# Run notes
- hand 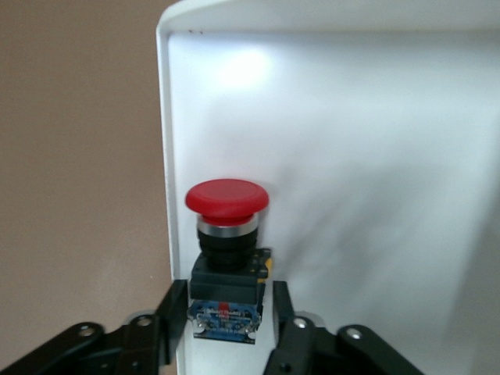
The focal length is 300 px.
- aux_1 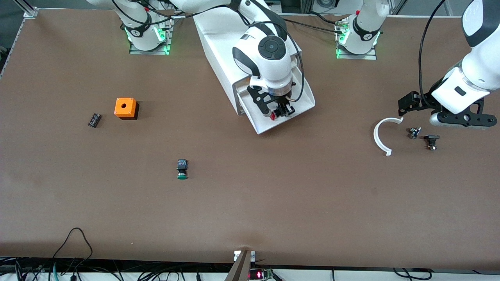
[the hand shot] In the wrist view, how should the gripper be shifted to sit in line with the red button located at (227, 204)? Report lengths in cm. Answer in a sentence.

The horizontal and vertical correction to target the red button located at (227, 204) is 0.0cm left and 5.6cm up.

